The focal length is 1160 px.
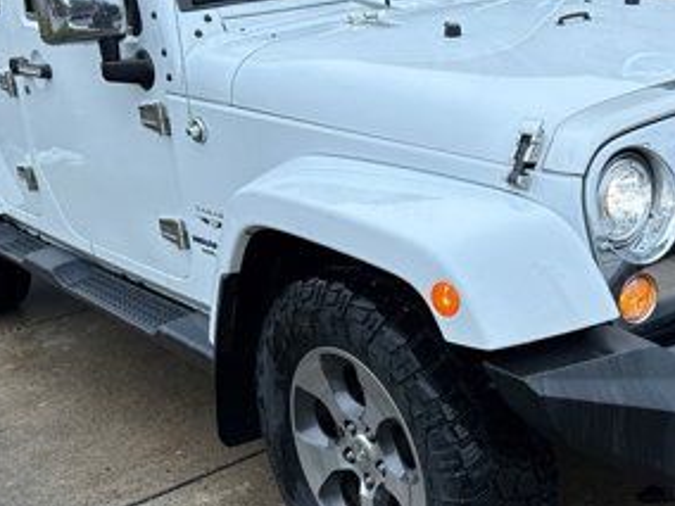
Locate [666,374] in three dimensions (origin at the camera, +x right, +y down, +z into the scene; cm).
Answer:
(62, 23, 215)

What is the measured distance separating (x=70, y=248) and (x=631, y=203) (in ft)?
8.50

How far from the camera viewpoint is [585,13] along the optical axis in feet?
10.6

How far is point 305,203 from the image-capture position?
2.59 m

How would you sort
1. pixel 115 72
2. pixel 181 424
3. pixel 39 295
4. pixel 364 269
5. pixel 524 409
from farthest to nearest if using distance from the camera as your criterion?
pixel 39 295
pixel 181 424
pixel 115 72
pixel 364 269
pixel 524 409

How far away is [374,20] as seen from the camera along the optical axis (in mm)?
3246

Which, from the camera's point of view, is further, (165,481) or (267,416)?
(165,481)

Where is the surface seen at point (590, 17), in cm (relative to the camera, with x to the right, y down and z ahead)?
(70, -65, 319)

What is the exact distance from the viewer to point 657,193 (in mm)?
2360

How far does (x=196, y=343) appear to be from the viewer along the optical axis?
10.9 ft

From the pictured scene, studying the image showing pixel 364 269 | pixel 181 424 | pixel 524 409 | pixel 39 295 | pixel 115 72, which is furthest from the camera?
pixel 39 295

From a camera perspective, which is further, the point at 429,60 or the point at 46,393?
the point at 46,393

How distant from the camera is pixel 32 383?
4645 mm

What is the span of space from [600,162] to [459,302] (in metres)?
0.41

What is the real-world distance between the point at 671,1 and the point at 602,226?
1541 millimetres

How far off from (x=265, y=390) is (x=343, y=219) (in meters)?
0.68

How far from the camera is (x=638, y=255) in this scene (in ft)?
7.65

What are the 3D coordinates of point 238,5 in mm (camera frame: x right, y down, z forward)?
(-272, -691, 3314)

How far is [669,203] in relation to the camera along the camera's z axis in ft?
7.73

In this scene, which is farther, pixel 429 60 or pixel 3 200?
pixel 3 200

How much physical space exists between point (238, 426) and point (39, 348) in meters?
2.05

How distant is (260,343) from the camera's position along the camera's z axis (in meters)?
2.97

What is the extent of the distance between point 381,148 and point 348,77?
229 mm
